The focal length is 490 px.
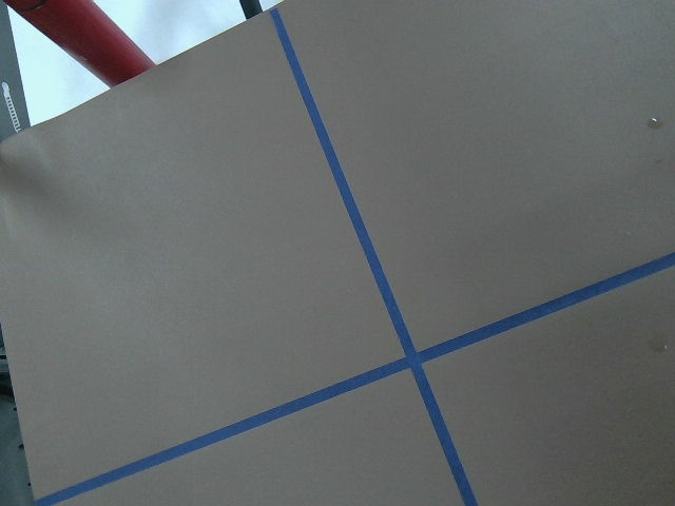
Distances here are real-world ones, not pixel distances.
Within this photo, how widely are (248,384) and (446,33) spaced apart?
391 mm

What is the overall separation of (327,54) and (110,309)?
346mm

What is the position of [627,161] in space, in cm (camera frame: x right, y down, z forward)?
(25.0, -8.2, 42.4)

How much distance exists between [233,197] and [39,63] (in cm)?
42.3

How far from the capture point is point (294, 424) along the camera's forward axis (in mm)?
441

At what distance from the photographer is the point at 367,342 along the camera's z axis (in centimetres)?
44.2

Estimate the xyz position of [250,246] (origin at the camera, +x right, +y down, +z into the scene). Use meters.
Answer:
(-0.086, -0.010, 0.485)

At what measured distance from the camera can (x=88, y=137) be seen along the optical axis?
55.3 centimetres

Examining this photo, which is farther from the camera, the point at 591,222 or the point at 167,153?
the point at 167,153

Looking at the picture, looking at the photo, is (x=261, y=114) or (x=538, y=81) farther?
(x=261, y=114)

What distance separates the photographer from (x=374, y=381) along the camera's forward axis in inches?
17.08

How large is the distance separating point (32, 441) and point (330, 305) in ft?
1.10

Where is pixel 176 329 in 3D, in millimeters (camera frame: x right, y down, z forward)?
(-159, 73, 484)

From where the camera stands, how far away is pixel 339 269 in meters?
0.46

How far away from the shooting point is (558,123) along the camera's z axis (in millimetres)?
443

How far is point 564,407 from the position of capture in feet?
1.30

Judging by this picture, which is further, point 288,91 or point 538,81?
point 288,91

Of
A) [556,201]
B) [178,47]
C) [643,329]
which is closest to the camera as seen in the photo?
[643,329]

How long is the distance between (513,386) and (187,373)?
298 millimetres

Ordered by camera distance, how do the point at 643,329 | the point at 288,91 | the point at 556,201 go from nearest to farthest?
the point at 643,329 → the point at 556,201 → the point at 288,91

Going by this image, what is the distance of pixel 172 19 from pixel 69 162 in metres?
0.26

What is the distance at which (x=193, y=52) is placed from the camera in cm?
54.4

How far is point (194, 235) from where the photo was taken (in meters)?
0.50
